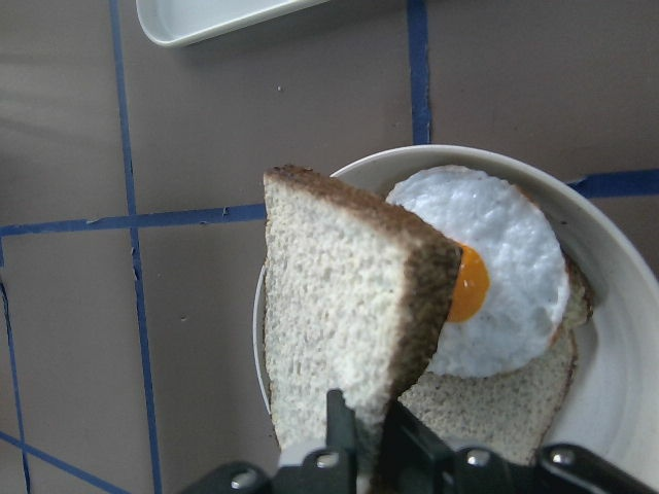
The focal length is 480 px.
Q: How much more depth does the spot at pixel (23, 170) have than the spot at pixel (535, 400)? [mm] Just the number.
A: 257
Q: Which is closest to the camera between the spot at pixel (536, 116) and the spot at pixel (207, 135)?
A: spot at pixel (536, 116)
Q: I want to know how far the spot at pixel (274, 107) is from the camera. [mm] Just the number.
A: 276
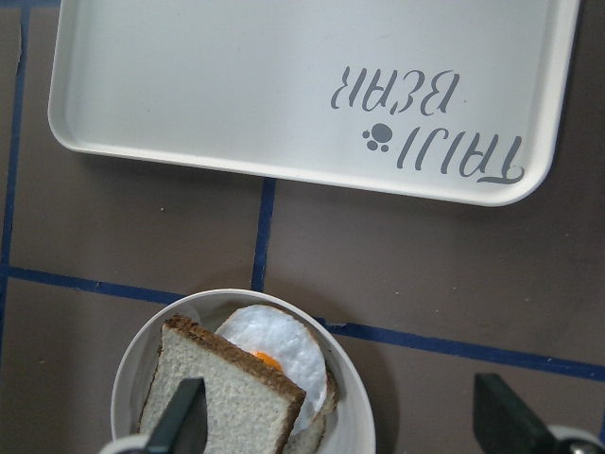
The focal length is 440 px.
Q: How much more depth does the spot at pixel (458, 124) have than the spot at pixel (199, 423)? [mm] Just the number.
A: 150
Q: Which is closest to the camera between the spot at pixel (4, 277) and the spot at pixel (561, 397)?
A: spot at pixel (561, 397)
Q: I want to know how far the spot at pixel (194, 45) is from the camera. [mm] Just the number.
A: 333
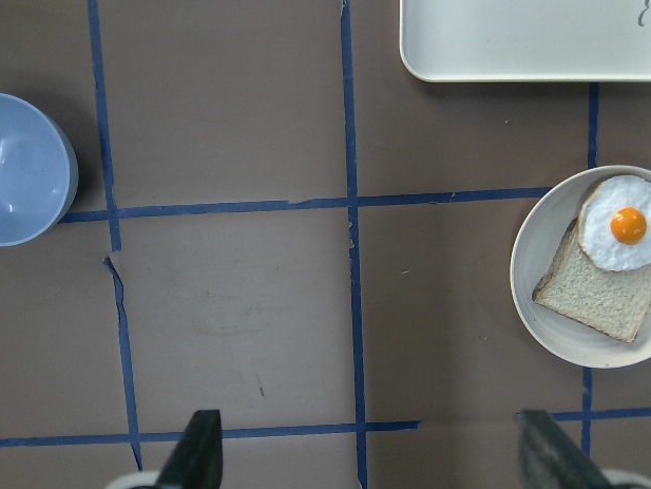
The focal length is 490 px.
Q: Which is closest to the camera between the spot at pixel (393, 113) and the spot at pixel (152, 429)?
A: spot at pixel (393, 113)
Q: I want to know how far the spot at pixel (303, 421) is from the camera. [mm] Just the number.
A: 541
